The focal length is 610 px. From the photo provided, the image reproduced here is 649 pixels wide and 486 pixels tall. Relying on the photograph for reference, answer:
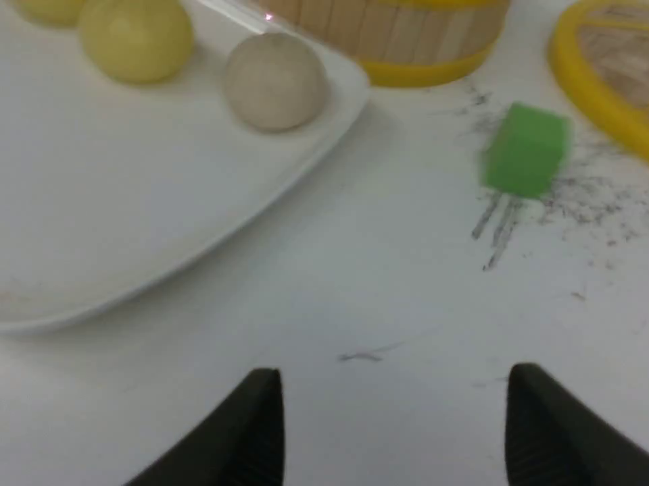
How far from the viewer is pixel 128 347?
23.2cm

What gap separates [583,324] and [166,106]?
23.4 centimetres

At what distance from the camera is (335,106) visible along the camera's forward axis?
1.074ft

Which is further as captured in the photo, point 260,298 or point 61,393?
point 260,298

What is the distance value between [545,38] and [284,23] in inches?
9.17

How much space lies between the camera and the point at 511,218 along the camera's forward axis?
0.33 metres

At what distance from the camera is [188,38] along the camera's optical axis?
1.072ft

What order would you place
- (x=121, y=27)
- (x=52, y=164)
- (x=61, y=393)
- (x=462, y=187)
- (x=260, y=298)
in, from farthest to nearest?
(x=462, y=187) → (x=121, y=27) → (x=52, y=164) → (x=260, y=298) → (x=61, y=393)

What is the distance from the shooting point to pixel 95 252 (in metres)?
0.26

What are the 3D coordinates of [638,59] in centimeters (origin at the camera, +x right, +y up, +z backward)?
(22.3, 13.0, -42.5)

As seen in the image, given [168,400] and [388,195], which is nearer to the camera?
[168,400]

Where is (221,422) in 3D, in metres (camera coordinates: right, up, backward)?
(-0.016, -0.027, -0.094)

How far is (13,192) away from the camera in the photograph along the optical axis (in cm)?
26.8

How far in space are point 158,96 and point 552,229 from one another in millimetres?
221

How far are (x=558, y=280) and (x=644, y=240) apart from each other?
7.5 centimetres

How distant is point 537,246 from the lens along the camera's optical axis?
0.32 meters

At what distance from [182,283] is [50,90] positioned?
134 mm

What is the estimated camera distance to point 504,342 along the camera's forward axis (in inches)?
10.51

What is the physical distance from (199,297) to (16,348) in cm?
6.6

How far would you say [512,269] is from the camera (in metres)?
0.30

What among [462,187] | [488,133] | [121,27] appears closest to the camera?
[121,27]

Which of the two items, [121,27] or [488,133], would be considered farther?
[488,133]

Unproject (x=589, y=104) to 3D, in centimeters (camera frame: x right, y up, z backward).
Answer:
(17.7, 9.3, -40.2)
